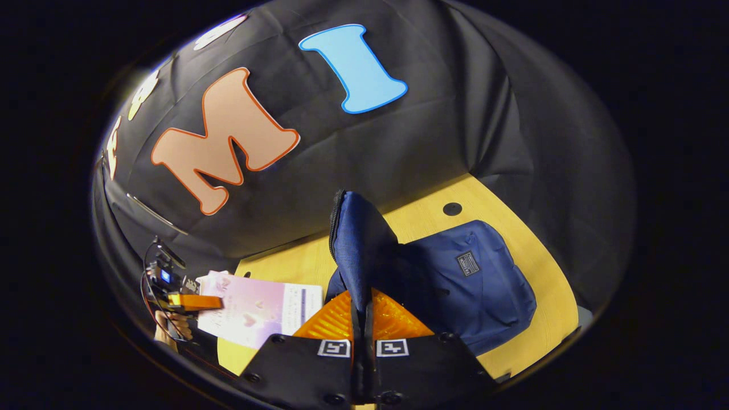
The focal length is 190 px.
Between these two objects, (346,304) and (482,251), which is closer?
(346,304)

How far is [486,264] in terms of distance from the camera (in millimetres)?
247

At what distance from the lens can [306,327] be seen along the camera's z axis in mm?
77

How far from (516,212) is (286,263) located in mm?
792

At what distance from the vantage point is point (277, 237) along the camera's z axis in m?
0.562

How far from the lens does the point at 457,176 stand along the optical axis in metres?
0.531

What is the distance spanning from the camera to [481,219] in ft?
1.339

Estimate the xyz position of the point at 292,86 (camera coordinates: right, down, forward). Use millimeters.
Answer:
(-157, -302, 285)

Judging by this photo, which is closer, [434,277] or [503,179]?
[434,277]

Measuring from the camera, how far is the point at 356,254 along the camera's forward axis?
123 mm

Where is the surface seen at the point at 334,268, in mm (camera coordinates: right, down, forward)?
(-87, 189, 490)

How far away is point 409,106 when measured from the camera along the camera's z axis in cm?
36.4

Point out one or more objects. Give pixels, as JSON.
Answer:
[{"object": "yellow wooden tabletop", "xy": [529, 238]}]

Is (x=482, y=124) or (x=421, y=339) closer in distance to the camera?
(x=421, y=339)

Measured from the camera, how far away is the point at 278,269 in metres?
0.575

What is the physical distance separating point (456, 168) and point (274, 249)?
75.4 centimetres

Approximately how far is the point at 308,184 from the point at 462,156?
0.452m

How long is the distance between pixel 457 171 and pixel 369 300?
1.765 feet
